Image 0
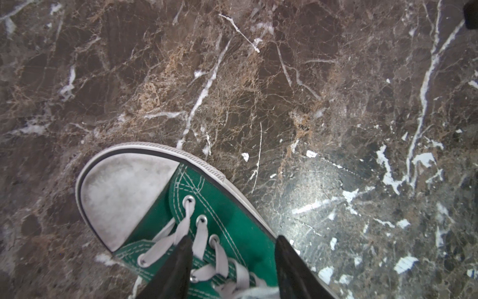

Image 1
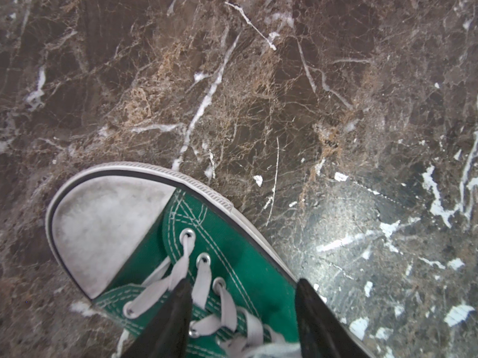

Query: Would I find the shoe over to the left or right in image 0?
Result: left
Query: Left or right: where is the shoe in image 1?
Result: left
